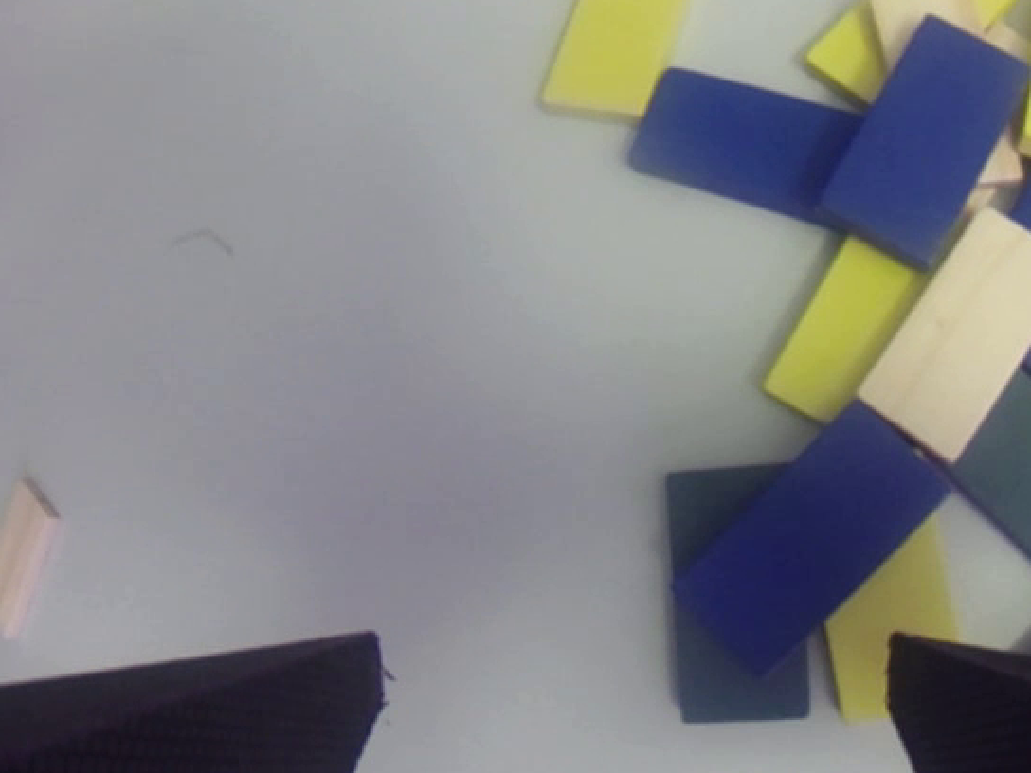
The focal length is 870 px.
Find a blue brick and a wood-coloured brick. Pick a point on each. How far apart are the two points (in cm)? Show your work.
Blue brick: pixel (813, 535), depth ≈ 13.1 cm
Wood-coloured brick: pixel (973, 345), depth ≈ 12.9 cm
Gap in the image plane ≈ 3.9 cm
Depth gap = 13.1 - 12.9 = 0.2 cm
Total distance = √(gap in the image plane² + depth gap²) = √(3.9² + 0.2²) = 3.9 cm
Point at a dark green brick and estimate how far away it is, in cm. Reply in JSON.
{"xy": [738, 688], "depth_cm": 13.7}
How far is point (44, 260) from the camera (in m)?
0.196
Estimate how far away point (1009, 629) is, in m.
0.132
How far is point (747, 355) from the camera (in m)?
0.148
